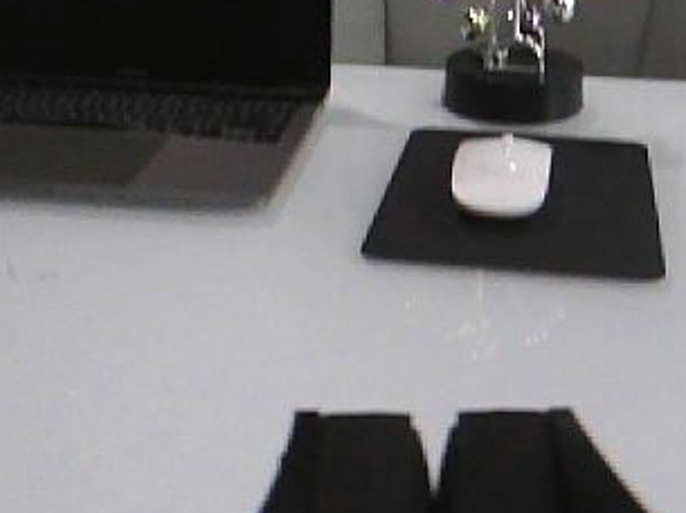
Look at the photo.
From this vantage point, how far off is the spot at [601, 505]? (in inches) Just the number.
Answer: 3.8
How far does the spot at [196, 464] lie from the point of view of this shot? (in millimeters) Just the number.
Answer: 443
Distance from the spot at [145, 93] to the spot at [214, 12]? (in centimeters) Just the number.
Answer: 8.0
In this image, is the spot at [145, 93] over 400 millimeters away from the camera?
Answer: Yes.
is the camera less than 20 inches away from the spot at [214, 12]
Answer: No.
